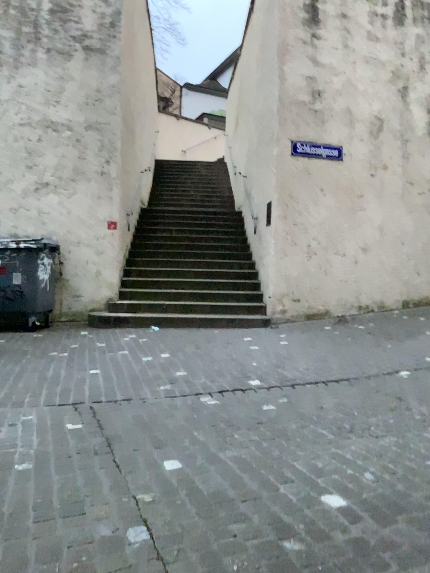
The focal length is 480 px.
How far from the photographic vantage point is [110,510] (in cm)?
200

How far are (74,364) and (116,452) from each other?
8.01 feet

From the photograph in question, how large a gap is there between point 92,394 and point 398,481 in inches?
98.5

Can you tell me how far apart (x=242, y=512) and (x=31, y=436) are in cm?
154

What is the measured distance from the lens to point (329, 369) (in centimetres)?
496

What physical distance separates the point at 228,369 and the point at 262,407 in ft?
4.24

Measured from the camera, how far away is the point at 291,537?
183 cm

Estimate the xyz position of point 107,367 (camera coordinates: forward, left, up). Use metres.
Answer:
(4.90, 1.09, -0.89)

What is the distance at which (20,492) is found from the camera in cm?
215

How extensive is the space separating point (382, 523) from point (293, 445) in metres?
0.91

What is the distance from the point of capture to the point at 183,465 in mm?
2492

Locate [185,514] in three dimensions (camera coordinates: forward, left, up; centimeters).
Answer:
(198, 12, -97)

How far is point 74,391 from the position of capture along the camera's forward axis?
13.1 ft

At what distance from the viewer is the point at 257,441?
115 inches

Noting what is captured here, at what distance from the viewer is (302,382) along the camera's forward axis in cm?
449

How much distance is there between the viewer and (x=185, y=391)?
162 inches

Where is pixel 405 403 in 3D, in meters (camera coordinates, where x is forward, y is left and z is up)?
(3.75, -1.50, -0.96)
